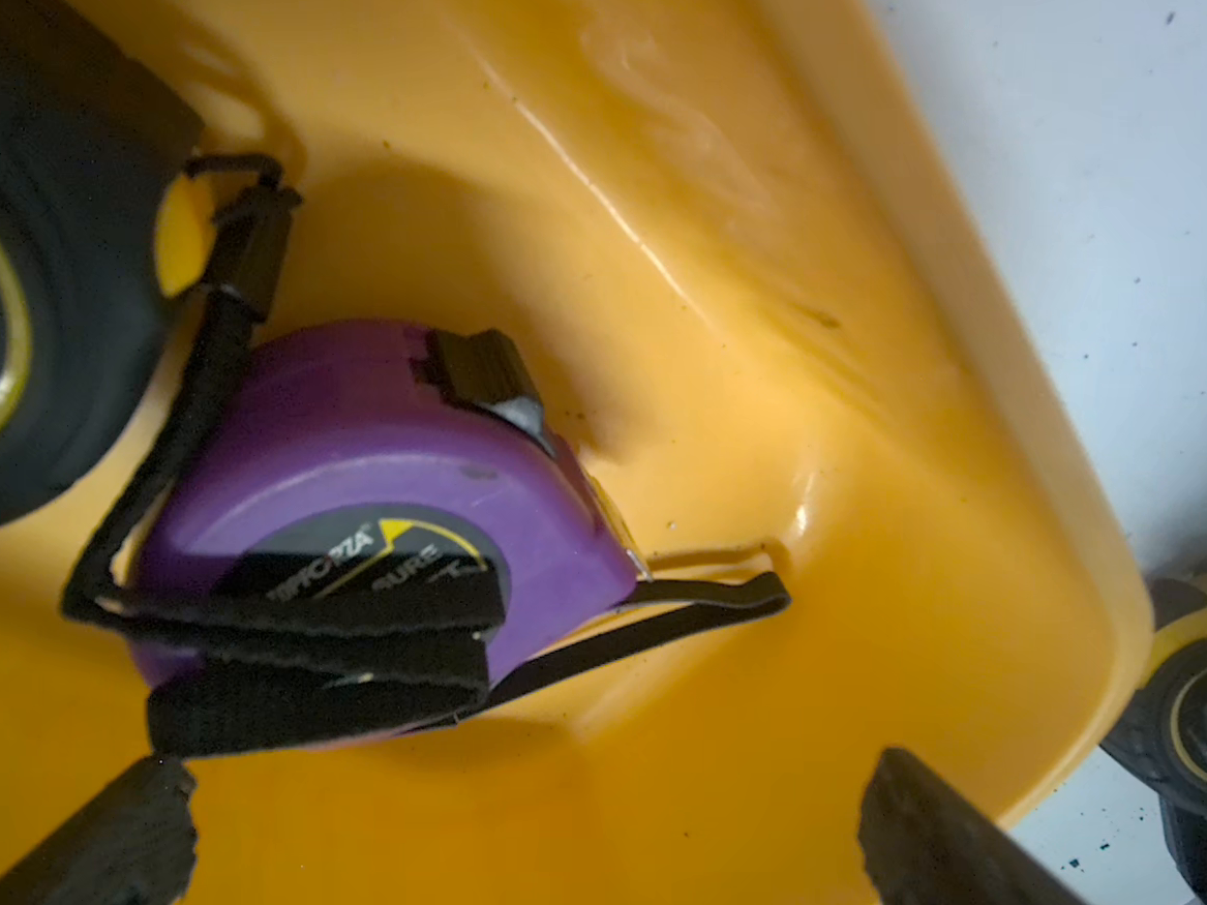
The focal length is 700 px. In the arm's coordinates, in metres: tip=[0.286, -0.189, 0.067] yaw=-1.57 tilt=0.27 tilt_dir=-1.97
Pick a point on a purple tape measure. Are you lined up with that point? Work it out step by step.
Purple tape measure: pixel (384, 540)
Where the gripper would land: (496, 650)
Offset right in the image ≈ -0.015 m
Offset up in the image ≈ 0.025 m
Image right, in the arm's axes = (cos(yaw), sin(yaw)) = (cos(-1.57), sin(-1.57)) = (0.001, -1.000)
Image up, in the arm's axes = (-sin(yaw), cos(yaw)) = (1.000, 0.001)
Move = offset right · image right + offset up · image up = -0.015 · (0.001, -1.000) + 0.025 · (1.000, 0.001) = (0.025, 0.015) m
New position = tip + move = (0.286, -0.189) + (0.025, 0.015) = (0.311, -0.174) m
Length of the move = √(0.025² + 0.015²) = 0.029 m
Lined up (within 0.02 m)? 0.029 ≥ 0.02, so no
